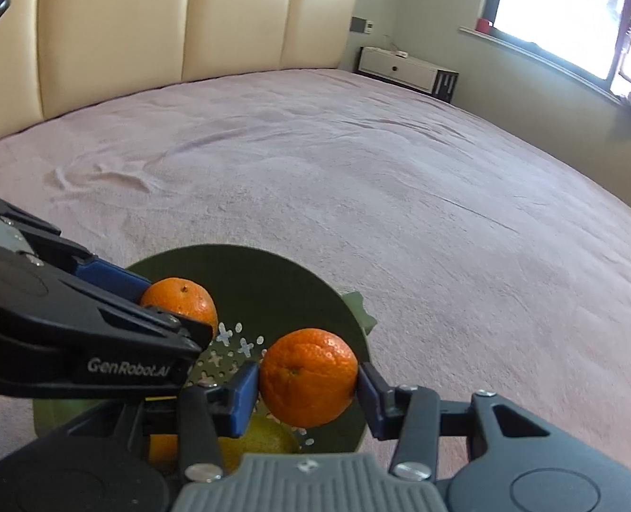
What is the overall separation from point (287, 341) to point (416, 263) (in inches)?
12.36

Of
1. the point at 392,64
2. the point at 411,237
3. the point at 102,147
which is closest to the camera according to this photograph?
the point at 411,237

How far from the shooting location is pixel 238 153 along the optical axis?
22.79 inches

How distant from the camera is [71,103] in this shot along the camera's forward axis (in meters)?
0.711

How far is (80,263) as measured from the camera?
14.0 centimetres

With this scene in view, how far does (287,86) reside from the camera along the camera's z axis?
1.054 metres

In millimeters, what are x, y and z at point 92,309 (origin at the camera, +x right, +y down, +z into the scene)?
(-56, 12, 76)

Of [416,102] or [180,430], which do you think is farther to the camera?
[416,102]

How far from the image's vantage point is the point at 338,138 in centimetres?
71.9

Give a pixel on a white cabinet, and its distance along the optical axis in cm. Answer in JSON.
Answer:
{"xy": [405, 72], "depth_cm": 166.5}

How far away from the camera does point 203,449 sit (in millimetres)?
62

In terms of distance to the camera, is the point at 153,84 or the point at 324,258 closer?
the point at 324,258

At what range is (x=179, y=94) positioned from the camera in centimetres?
86.6

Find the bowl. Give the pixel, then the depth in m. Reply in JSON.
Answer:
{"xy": [258, 271], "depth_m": 0.258}

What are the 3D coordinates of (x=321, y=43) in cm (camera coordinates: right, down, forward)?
(2.8, -93.9, 137.0)

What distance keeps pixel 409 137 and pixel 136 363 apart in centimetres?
84.9

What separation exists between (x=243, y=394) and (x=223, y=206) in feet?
1.199

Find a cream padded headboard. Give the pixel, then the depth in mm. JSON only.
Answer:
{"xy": [172, 29], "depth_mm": 829}

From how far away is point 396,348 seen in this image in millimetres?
307

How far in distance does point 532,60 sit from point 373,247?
195.2 cm
